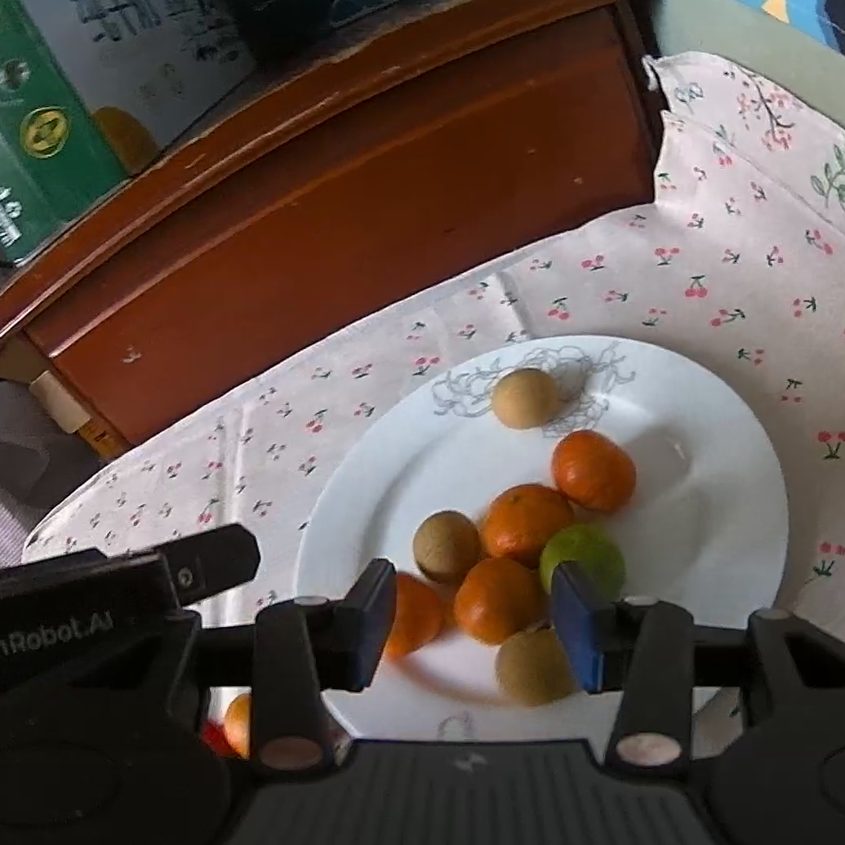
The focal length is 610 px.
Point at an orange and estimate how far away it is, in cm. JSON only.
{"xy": [498, 602], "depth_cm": 20.0}
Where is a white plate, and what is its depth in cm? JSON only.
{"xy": [722, 455], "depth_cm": 22.3}
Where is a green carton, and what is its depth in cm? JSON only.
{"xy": [12, 112], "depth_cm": 23.3}
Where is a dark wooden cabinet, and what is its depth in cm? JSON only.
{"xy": [355, 210], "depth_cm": 34.0}
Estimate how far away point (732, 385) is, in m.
0.254
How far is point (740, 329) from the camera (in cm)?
27.2
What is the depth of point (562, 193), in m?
0.357
